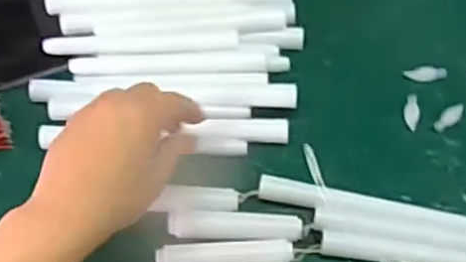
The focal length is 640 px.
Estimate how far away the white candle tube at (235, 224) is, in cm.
43.3
